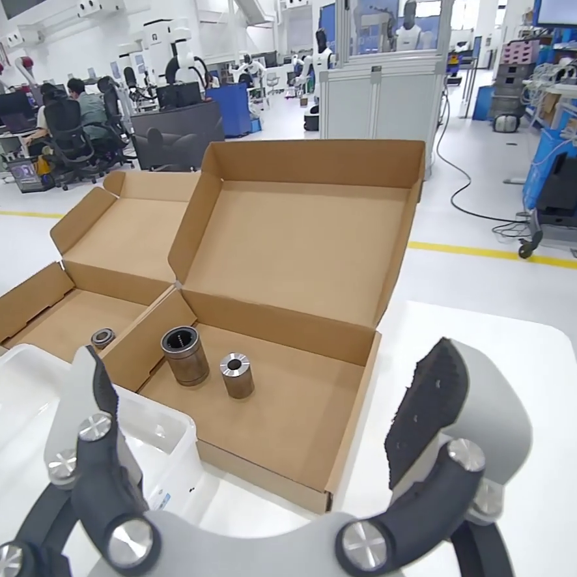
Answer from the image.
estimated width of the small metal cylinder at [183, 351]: 0.047 m
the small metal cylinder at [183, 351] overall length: 0.084 m
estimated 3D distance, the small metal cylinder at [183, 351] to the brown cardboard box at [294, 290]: 0.172 m
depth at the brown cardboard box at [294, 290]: 0.440 m
